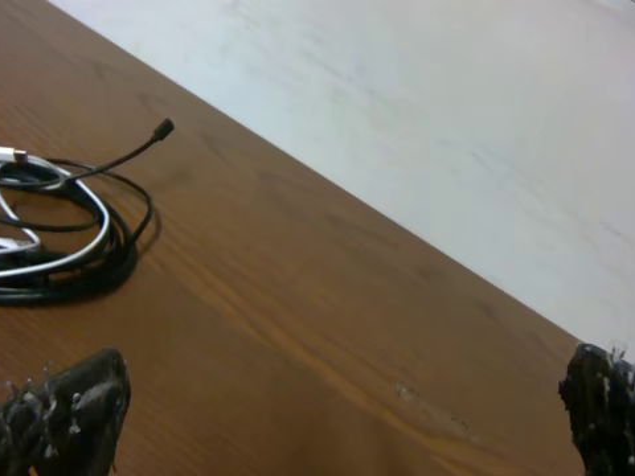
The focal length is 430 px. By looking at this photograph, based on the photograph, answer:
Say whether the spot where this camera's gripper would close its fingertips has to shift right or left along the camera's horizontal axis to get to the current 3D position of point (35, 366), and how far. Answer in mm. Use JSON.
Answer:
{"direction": "left", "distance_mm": 162}

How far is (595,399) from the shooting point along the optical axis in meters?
0.081

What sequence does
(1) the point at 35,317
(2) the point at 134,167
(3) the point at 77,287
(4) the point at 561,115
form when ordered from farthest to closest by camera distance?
(4) the point at 561,115 → (2) the point at 134,167 → (3) the point at 77,287 → (1) the point at 35,317

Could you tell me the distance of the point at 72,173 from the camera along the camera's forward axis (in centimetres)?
39.4

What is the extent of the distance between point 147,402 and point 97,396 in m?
0.192

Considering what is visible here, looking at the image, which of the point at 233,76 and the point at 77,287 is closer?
the point at 77,287

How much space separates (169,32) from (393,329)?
558mm

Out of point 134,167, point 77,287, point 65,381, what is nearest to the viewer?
point 65,381

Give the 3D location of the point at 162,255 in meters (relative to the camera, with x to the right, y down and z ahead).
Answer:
(-0.127, 0.015, 0.359)

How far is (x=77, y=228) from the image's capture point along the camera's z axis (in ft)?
1.111

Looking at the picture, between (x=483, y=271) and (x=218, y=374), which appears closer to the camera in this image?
(x=218, y=374)

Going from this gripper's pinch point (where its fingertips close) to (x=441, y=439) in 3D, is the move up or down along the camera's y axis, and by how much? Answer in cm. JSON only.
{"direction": "down", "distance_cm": 12.2}

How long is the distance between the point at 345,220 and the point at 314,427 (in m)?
0.310

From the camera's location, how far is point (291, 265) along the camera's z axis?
42.5cm

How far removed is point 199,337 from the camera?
12.19 inches

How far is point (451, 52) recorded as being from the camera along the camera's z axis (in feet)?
1.719

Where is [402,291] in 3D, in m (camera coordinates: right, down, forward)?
(0.096, 0.060, 0.475)

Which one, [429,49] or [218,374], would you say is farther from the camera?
[429,49]

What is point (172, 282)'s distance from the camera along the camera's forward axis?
34.1 centimetres

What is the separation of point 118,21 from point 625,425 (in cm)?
81.0

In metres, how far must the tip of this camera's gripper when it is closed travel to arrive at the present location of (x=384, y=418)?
0.252

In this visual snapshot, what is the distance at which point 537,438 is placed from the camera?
0.373 meters

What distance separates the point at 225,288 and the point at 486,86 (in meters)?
0.403

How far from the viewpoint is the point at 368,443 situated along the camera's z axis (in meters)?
0.297

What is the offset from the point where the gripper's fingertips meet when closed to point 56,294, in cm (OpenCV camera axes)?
(-17.0, 0.1, 18.6)

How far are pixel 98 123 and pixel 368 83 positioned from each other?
0.334 meters

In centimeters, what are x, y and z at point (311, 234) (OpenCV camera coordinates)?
(-0.6, -0.4, 48.8)
